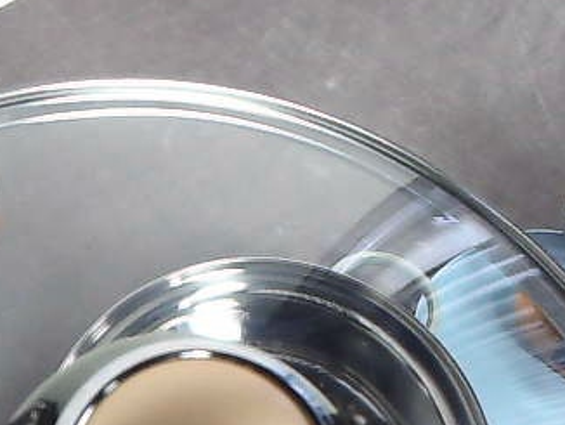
| nearer of the spot at x=370, y=424 and the spot at x=324, y=214 | The spot at x=370, y=424 |
| the spot at x=496, y=287 distance from lens | 190 mm |
| nearest to cam (the spot at x=451, y=58|the spot at x=142, y=385) | The spot at x=142, y=385 |
| line length the spot at x=361, y=108 to the spot at x=496, y=287 | 548 mm |
